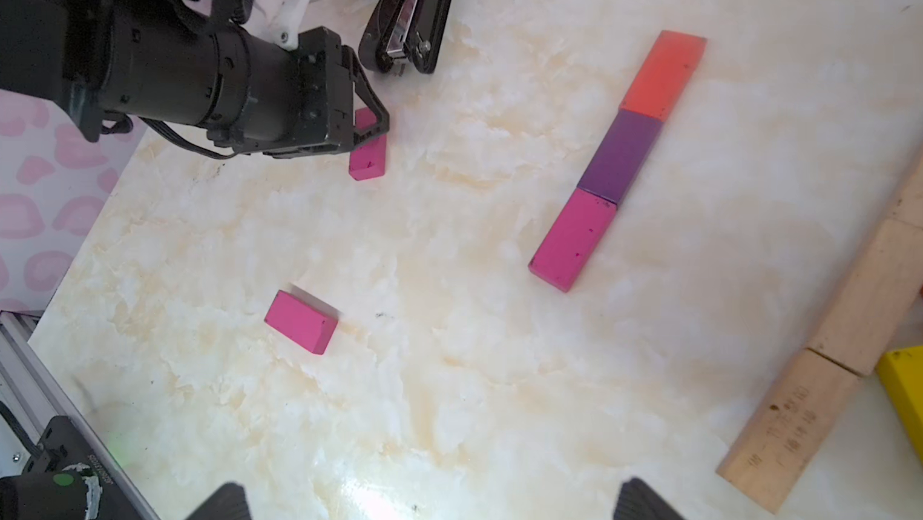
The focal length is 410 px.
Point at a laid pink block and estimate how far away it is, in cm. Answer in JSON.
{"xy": [563, 253], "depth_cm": 26.8}
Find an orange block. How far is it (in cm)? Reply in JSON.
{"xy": [676, 53], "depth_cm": 27.4}
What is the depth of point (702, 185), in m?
0.260
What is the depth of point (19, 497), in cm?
32.4
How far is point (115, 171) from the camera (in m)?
0.584
